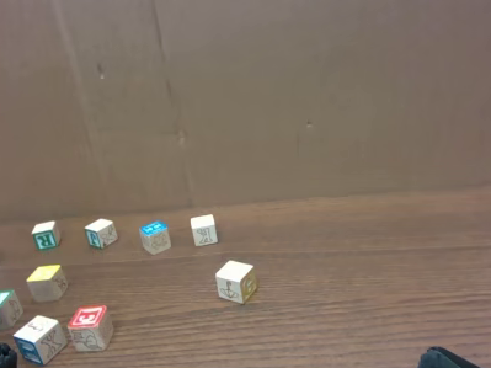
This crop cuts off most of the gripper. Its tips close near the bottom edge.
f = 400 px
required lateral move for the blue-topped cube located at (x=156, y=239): Left
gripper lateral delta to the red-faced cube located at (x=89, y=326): Left: 13 cm
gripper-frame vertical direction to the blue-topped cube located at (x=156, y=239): Down
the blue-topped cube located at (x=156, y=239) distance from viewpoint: 53 cm
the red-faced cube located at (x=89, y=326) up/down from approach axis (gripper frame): Down: 17 cm
